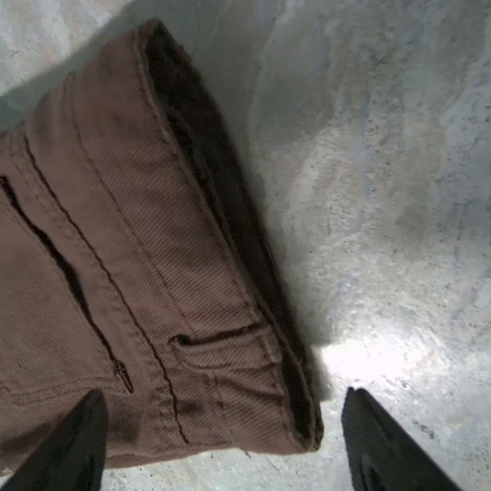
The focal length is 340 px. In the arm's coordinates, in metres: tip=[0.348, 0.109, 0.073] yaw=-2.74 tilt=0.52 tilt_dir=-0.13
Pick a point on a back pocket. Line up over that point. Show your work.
Back pocket: pixel (44, 351)
Where the gripper would land: (272, 325)
Gap right in the image: about -0.136 m
Gap up in the image: about -0.047 m
Image right, in the arm's axes = (cos(yaw), sin(yaw)) = (cos(-2.74), sin(-2.74)) = (-0.920, -0.391)
Image up, in the arm's axes = (-sin(yaw), cos(yaw)) = (0.391, -0.920)
Move = gap right * image right + gap up * image up = -0.136 * (-0.920, -0.391) + (-0.047) * (0.391, -0.920) = (0.107, 0.096) m
Goal = tip + move = (0.348, 0.109) + (0.107, 0.096) = (0.455, 0.205) m
Distance to move = sqrt(0.107^2 + 0.096^2) = 0.144 m
Lined up before the move (within 0.02 m)? 0.144 >= 0.02, so no
